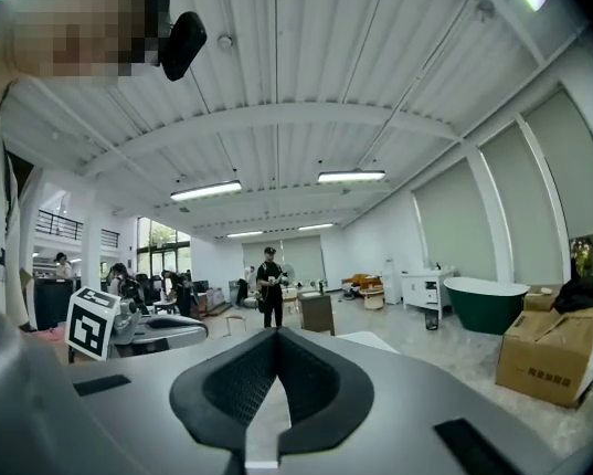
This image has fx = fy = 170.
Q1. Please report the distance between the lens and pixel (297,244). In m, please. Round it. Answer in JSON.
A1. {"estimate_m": 5.74}

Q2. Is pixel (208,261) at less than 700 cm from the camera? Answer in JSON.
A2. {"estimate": true}

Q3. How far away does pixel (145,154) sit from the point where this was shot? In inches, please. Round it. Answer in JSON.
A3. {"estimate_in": 63}

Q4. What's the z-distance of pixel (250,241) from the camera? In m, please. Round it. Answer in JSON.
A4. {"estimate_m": 5.75}

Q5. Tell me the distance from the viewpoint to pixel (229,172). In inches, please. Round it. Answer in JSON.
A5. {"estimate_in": 102}

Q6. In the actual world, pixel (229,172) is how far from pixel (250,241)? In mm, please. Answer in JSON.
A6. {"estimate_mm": 3437}

